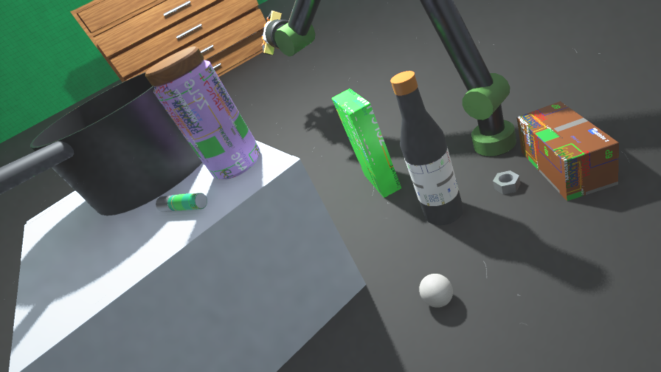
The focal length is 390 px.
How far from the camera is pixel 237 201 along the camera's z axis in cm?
41.5

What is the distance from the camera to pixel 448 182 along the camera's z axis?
54.8 centimetres

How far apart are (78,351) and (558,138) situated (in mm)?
606

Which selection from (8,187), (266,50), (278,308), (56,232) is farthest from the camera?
(266,50)

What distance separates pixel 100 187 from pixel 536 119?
607 mm

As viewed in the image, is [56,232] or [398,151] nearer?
[56,232]

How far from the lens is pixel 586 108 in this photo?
2.196 feet

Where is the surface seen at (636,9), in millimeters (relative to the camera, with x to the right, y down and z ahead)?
(674, -390, 864)

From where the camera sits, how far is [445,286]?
1.522 ft

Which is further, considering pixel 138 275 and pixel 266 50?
pixel 266 50

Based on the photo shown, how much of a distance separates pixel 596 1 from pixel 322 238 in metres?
0.98

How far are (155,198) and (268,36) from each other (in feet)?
1.50

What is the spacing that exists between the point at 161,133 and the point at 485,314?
44.5 centimetres

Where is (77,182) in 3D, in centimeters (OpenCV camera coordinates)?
(-31.5, -0.4, 48.7)

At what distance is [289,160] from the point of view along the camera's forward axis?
17.39 inches

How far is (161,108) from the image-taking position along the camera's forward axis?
48.6 cm

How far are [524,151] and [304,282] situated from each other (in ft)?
1.34

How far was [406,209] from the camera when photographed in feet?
2.12

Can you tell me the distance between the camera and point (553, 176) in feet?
1.80

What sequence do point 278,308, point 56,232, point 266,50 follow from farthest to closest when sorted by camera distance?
point 266,50 > point 56,232 > point 278,308

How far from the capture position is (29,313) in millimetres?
403

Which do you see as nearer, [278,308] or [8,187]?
[8,187]

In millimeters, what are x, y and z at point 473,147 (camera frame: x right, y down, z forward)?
(253, -68, 690)
